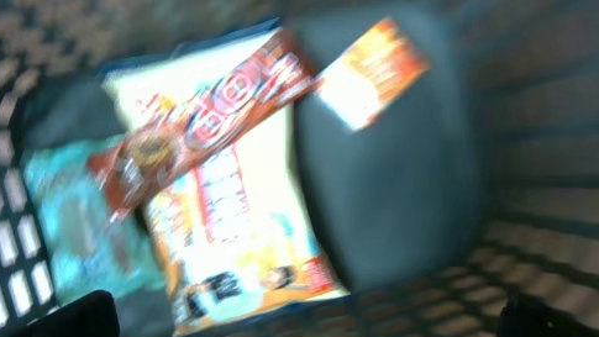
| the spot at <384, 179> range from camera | 338 mm |
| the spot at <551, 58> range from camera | 246 mm |
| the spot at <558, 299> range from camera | 244 mm |
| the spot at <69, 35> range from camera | 259 mm |
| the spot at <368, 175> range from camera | 337 mm |
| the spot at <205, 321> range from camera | 299 mm |
